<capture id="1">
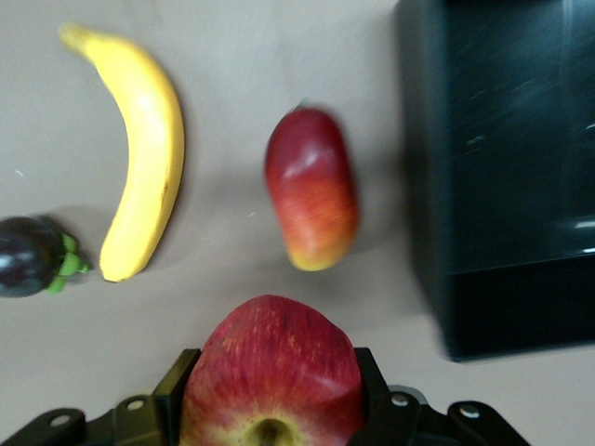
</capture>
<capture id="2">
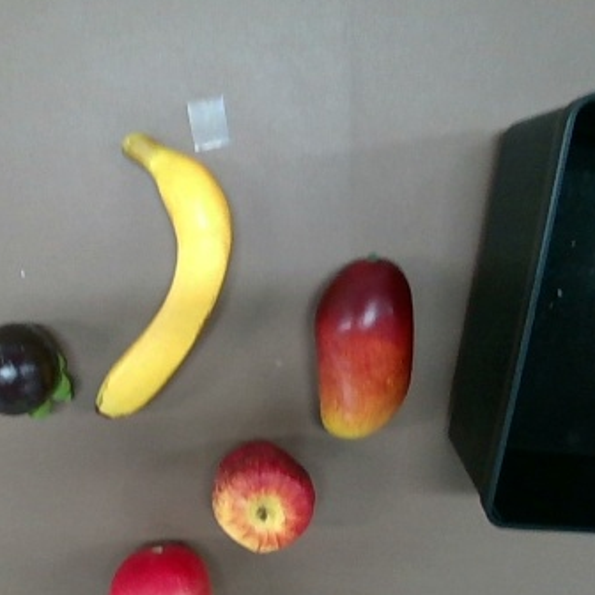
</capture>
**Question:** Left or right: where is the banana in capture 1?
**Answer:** left

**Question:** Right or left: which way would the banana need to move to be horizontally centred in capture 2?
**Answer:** right

